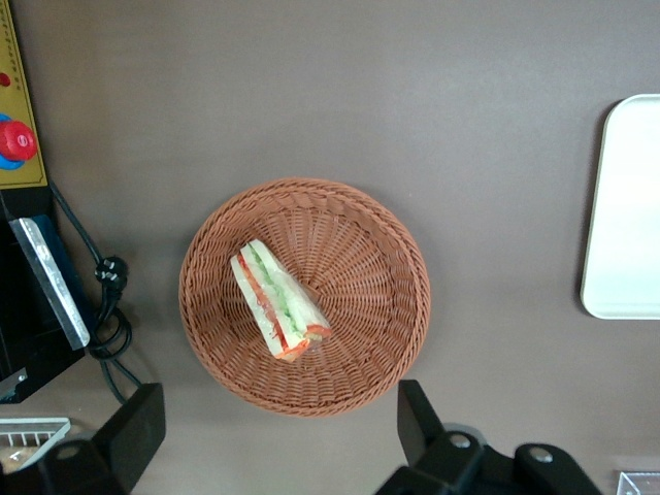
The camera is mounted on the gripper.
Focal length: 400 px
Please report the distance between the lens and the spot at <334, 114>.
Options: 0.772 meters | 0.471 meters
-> 0.471 meters
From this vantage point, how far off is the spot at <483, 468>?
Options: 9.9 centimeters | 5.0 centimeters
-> 9.9 centimeters
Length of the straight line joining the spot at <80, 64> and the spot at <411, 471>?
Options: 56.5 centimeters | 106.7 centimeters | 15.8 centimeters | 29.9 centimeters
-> 56.5 centimeters
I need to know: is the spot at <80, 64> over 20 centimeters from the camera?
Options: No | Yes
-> Yes
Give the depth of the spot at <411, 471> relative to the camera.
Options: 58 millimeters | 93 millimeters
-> 93 millimeters
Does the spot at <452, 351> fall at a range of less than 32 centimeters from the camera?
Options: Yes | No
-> No
